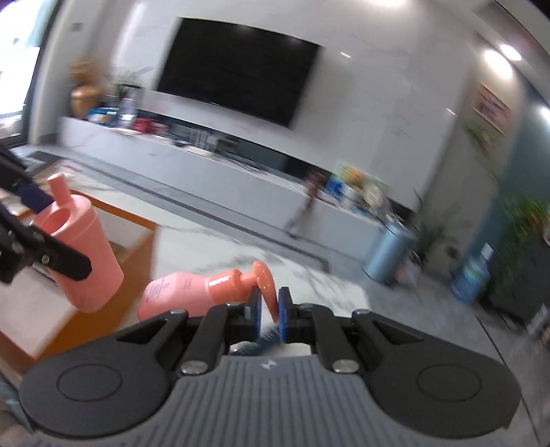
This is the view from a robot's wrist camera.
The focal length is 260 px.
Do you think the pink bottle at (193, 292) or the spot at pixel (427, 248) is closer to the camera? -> pink bottle at (193, 292)
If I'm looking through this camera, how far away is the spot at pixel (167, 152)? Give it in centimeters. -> 173.5
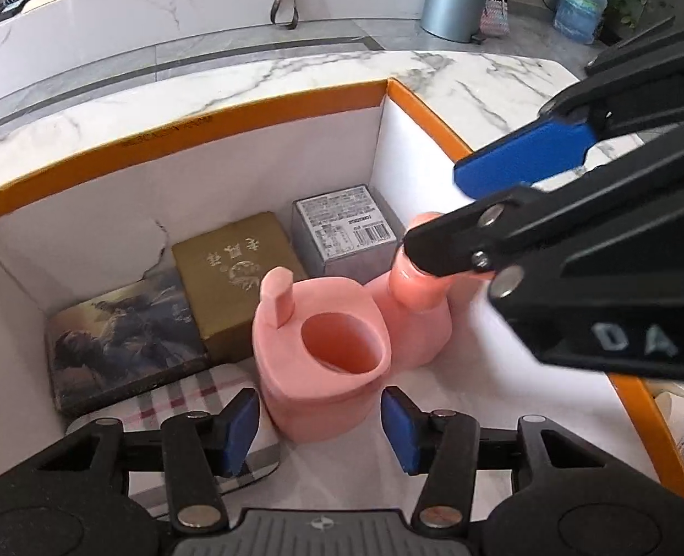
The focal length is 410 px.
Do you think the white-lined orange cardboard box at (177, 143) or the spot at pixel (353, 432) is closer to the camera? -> white-lined orange cardboard box at (177, 143)
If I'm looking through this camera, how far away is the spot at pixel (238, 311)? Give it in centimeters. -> 18.4
